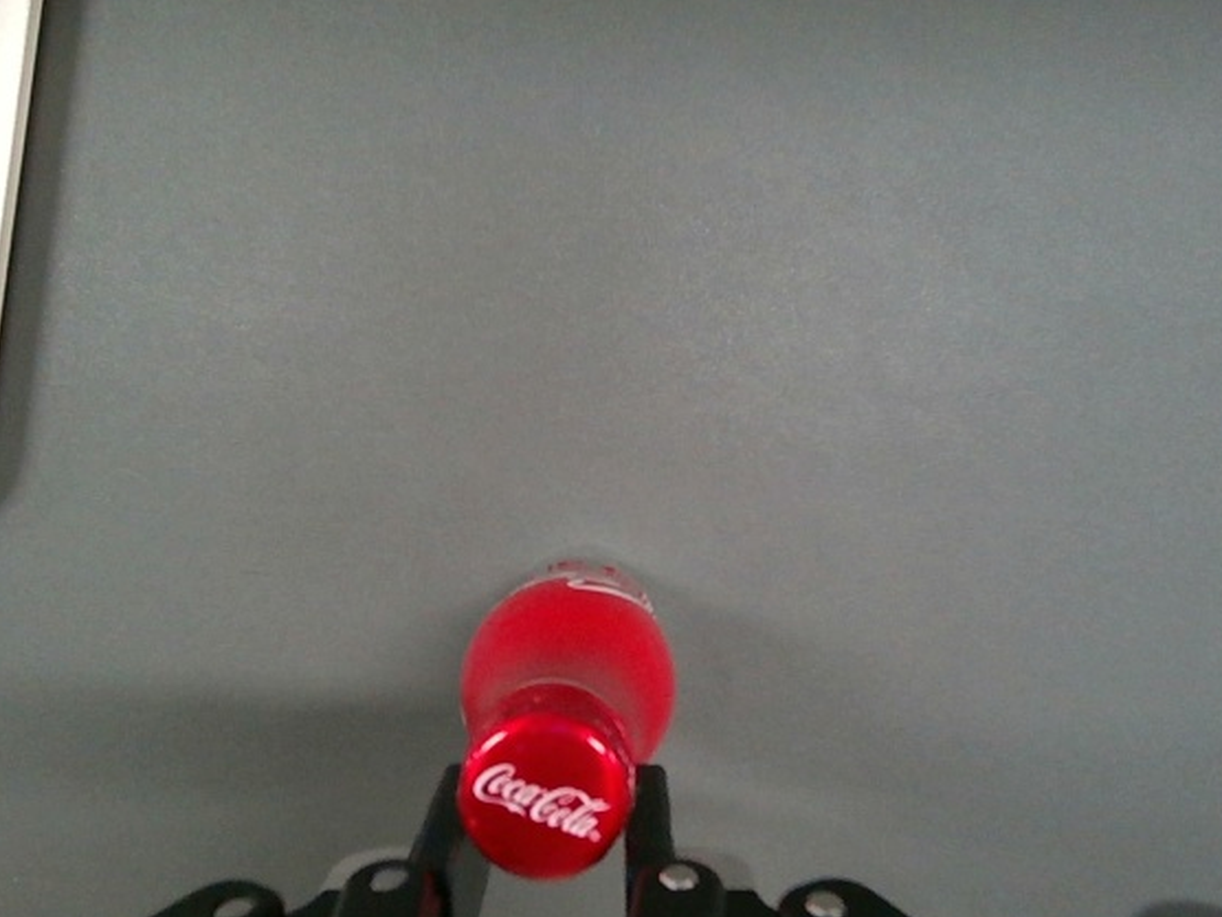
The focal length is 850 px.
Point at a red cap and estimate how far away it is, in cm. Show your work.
Location: (550, 775)
Edges: (469, 754), (622, 822)
Apparent size = sqrt((622 - 469)**2 + (822 - 754)**2) = 167 px
Real size ~ 2.4 cm
Distance = focal length * real size / apparent size = 850 * 2.4 / 167 = 12.2 cm
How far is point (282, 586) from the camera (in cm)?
30.7
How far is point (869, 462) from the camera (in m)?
0.30
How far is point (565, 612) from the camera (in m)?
0.18
